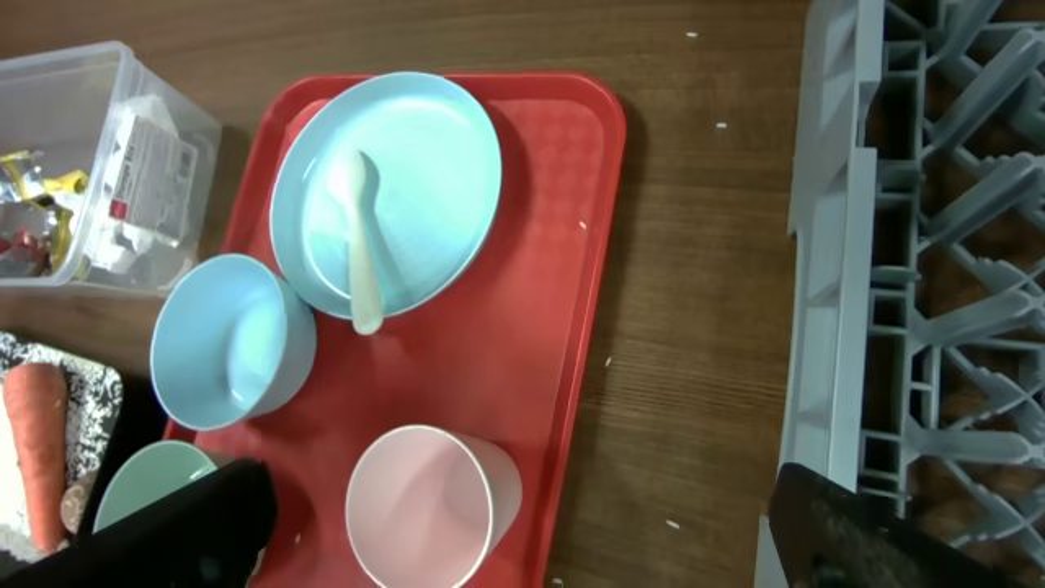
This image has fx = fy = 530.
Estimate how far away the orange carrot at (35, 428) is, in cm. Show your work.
True size ≈ 13.9 cm
Edge pixels: (35, 365), (35, 544)
Size in pixels = 544 − 365 = 179 px
Distance from the camera = focal length × true size / size in pixels = 530 × 13.9 / 179 = 41.2 cm
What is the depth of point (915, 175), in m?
0.266
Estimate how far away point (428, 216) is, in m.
0.374
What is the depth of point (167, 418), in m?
0.414
